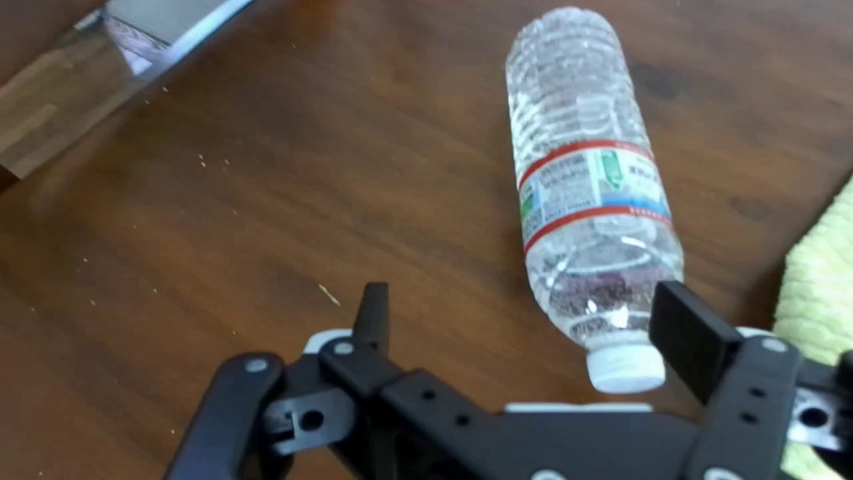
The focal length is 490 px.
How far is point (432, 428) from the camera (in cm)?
8.2
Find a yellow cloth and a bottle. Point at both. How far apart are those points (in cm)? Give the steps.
Yellow cloth: at (813, 309), depth ≈ 20.7 cm
Bottle: at (602, 247), depth ≈ 18.9 cm
Difference across the image ≈ 9.9 cm
Depth difference = 20.7 - 18.9 = 1.8 cm
Distance = sqrt(difference across the image^2 + depth difference^2) = sqrt(9.9^2 + 1.8^2) = 10.1 cm
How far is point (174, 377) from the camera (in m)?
0.22
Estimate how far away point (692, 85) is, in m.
0.33
